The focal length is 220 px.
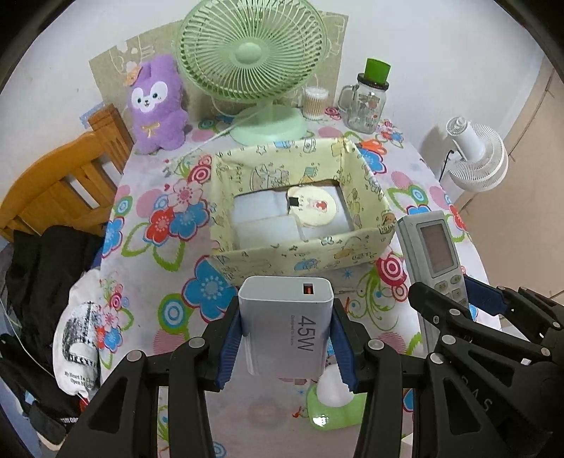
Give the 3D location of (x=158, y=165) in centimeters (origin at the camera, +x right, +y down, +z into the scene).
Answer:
(-27.0, -17.4, 38.5)

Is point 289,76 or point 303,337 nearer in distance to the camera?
point 303,337

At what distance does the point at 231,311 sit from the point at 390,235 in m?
0.188

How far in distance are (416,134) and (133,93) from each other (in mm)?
897

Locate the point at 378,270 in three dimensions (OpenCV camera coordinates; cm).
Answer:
(13.7, 3.6, 29.3)

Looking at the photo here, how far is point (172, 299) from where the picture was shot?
0.265m

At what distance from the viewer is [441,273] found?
123 millimetres

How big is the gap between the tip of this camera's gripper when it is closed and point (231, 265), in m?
0.095

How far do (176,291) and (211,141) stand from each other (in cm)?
32.6

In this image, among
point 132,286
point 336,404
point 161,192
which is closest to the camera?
point 336,404

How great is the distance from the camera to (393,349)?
0.221ft

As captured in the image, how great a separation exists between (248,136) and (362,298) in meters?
0.369

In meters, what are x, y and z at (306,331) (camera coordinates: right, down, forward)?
(0.011, 0.042, 0.100)

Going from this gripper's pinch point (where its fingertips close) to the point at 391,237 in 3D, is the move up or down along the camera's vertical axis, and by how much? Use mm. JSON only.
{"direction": "up", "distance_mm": 44}

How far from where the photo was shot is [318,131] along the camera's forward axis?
1.427ft

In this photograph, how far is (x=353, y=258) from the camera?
25.5 cm

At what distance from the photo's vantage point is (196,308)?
0.262m

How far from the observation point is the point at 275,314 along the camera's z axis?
99 mm

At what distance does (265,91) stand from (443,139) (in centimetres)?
84.4

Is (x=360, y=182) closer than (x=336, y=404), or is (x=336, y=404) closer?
(x=336, y=404)

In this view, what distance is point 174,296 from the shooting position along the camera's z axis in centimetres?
26.8

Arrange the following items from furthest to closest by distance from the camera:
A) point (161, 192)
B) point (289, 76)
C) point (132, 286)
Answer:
point (161, 192)
point (132, 286)
point (289, 76)

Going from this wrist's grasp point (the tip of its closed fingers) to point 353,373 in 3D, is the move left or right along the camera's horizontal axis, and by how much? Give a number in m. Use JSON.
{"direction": "right", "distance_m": 0.024}

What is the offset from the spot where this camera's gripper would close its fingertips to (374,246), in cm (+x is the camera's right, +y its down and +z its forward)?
(10.2, -3.5, 10.1)

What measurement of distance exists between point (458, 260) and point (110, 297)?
0.437 meters

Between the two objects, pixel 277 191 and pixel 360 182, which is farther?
pixel 277 191

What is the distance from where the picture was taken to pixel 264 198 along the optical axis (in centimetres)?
33.1
